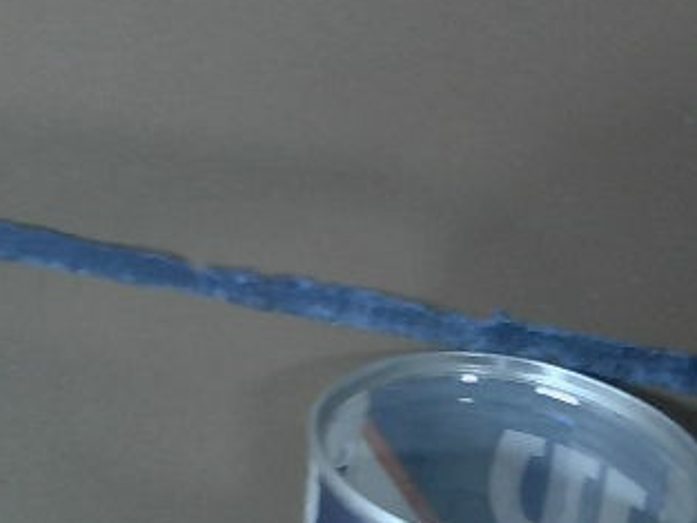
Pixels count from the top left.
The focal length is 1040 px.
<question>how far away is the spot at (689, 23) from the camera in this shot</question>
<answer>21.1 cm.</answer>
<question>How far off is the spot at (406, 306) from whoever took this picture?</question>
<answer>The depth is 23.7 cm.</answer>
<question>Answer this for the image: the spot at (56, 468) closer to the camera than the spot at (377, 139)? Yes or no?</question>
<answer>no</answer>
